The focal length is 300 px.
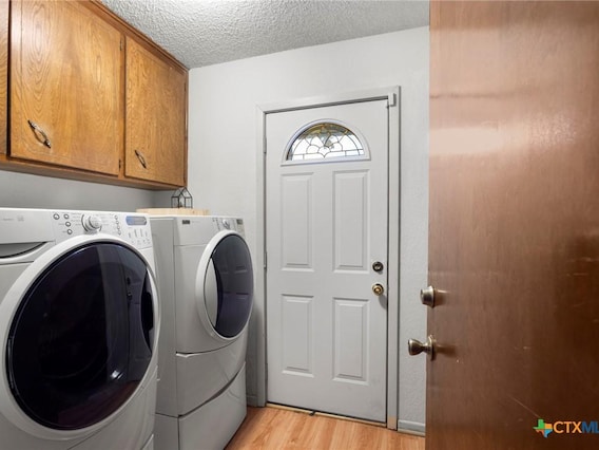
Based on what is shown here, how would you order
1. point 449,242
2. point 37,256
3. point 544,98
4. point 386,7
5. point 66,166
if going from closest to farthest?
1. point 544,98
2. point 449,242
3. point 37,256
4. point 66,166
5. point 386,7

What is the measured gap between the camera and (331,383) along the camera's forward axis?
75.0 inches

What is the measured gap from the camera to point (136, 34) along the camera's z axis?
5.52 ft

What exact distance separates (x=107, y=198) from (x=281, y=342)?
145 centimetres

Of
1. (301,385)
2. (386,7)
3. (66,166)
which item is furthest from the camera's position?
(301,385)

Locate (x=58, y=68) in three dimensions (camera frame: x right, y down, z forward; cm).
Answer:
(-105, -68, 126)

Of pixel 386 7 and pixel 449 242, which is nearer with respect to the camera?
pixel 449 242

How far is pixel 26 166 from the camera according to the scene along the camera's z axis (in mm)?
1237

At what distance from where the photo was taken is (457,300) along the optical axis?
1.78ft

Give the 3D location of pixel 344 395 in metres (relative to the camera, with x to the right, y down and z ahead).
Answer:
(0.27, 1.06, 1.88)

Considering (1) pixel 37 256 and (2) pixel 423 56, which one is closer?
(1) pixel 37 256

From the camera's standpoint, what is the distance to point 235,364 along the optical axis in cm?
168

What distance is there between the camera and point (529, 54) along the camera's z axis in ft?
1.04

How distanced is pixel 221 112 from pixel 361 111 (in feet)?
3.14

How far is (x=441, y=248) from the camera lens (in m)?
0.68

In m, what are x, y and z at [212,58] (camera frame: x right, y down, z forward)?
(-0.60, -1.13, 2.02)

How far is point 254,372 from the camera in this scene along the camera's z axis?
203cm

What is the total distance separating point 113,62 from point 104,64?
2.4 inches

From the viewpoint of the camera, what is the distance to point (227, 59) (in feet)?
6.70

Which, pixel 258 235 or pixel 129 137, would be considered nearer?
pixel 129 137

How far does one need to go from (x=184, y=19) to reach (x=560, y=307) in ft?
6.50

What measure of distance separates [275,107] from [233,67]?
17.6 inches

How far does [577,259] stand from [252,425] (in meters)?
2.01
